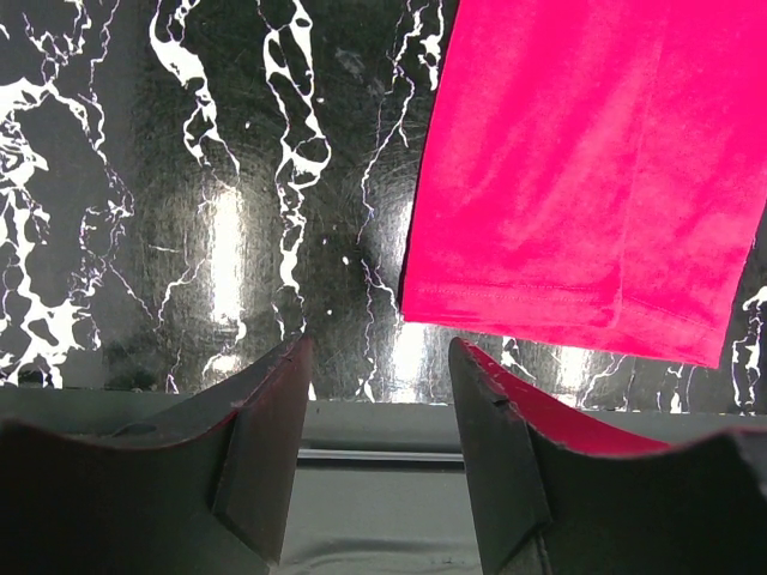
**How far does the hand have to reach forward to get level with the cloth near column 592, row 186 (centimetres)?**
About 12.6 centimeters

**Operator question: is the cloth to the gripper's left in this view?**
Nope

